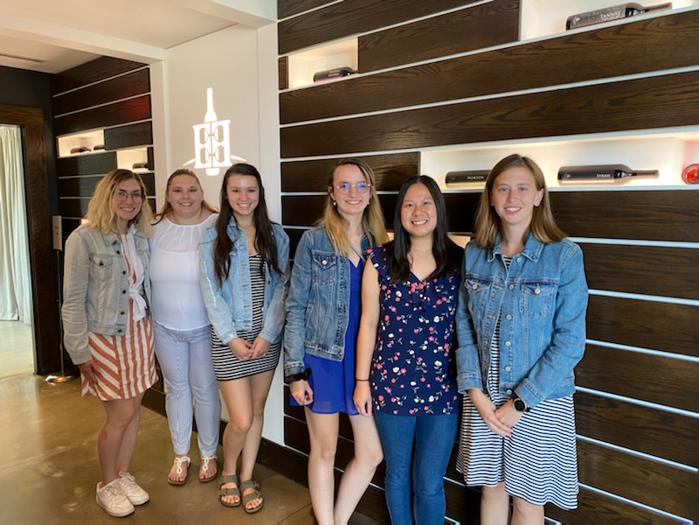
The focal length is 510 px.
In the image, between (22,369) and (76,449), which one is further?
(22,369)

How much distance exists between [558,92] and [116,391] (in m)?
2.27

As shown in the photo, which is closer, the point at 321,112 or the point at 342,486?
the point at 342,486

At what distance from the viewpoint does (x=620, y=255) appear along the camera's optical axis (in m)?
1.71

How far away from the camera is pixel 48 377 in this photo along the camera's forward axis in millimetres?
4473

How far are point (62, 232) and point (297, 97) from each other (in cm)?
300

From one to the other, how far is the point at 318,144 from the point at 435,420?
1.46 m

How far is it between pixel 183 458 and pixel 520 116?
2.47 metres

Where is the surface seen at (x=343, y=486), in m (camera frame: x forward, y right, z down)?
(2.15, -0.02, 0.94)

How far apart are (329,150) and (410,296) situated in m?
1.04

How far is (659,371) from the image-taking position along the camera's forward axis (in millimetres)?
1672

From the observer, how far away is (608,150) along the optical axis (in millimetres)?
1788

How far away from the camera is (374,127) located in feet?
7.70

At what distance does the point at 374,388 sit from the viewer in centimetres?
191

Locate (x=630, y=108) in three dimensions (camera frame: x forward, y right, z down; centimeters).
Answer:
(164, 90, -49)

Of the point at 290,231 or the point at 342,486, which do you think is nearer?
the point at 342,486

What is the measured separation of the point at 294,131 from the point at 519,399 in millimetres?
1762

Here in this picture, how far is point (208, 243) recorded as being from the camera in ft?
7.70

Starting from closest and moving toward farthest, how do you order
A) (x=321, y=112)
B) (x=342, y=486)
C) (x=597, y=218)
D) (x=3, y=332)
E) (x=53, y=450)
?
(x=597, y=218) < (x=342, y=486) < (x=321, y=112) < (x=53, y=450) < (x=3, y=332)

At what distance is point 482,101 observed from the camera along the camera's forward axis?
1.97 metres

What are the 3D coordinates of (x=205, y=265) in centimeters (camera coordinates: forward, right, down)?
(234, -66, 1)

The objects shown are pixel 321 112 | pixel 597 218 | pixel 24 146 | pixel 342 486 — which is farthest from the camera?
pixel 24 146

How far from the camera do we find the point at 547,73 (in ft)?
5.91
